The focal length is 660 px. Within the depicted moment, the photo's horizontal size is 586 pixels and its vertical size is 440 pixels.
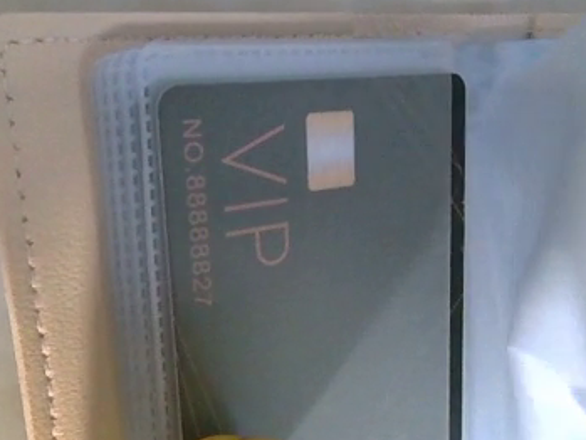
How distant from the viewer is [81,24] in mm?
90

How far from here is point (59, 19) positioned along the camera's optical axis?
0.088 metres

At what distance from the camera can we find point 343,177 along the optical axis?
0.337 ft

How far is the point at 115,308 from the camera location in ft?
0.294

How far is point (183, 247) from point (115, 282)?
1.1cm

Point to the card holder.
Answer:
(36, 246)

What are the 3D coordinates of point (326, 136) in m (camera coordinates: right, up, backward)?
(0.005, 0.012, -0.100)

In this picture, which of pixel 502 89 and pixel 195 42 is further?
pixel 502 89

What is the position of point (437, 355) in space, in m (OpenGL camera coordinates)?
(0.025, -0.023, -0.116)

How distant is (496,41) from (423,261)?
0.153 feet

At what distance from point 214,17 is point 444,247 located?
5.4 cm

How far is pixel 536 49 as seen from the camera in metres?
0.126

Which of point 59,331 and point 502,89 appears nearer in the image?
point 59,331

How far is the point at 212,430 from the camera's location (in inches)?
3.72

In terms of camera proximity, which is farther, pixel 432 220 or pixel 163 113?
pixel 432 220

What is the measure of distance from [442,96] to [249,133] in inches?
1.48

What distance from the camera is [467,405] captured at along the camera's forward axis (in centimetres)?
12.2

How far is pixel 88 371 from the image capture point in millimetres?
89
